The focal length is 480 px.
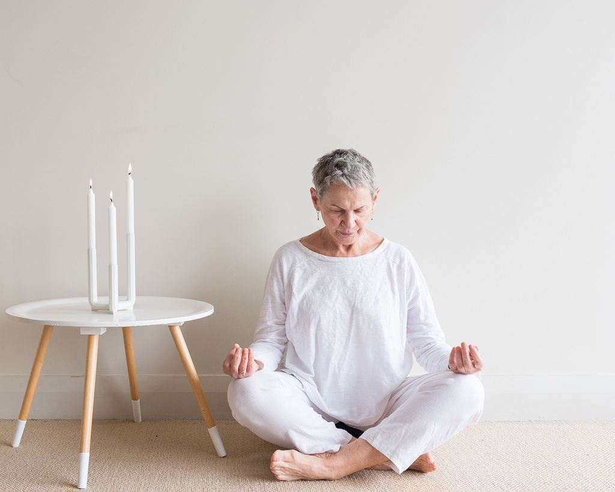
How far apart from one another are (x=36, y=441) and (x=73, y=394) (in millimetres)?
211

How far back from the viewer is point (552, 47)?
1706 millimetres

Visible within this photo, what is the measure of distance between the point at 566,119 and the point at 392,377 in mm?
1126

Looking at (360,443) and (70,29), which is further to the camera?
(70,29)

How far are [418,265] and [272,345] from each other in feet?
1.96

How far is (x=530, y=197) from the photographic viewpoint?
1.74 m

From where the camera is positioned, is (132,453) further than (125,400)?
No

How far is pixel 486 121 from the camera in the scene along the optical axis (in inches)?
67.5

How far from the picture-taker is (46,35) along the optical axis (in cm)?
166

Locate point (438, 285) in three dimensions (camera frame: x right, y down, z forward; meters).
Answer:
(0.48, 0.14, 1.74)

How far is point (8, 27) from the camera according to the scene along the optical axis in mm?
1656

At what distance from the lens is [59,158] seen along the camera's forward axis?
5.51ft

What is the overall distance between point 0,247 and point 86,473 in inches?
35.8

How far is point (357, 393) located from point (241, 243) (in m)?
0.66

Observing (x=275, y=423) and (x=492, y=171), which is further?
(x=492, y=171)

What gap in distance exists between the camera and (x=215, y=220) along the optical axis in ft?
5.61

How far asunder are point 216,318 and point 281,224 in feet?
1.37

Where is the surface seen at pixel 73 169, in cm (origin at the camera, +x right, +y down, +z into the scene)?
(-83, -27, 168)

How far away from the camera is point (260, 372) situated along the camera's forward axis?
1.36 metres

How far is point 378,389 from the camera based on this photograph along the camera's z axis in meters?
1.45

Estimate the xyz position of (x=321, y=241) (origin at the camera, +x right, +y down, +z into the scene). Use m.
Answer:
(0.05, -0.02, 1.56)
